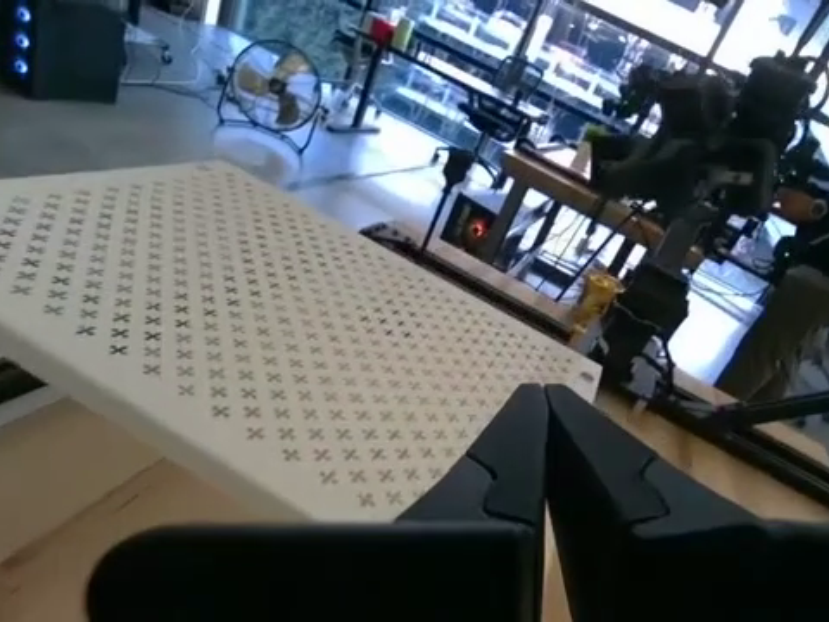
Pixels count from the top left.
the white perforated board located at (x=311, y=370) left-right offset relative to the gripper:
left: 10 cm
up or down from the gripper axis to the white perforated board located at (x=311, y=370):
down
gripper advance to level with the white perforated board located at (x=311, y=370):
14 cm
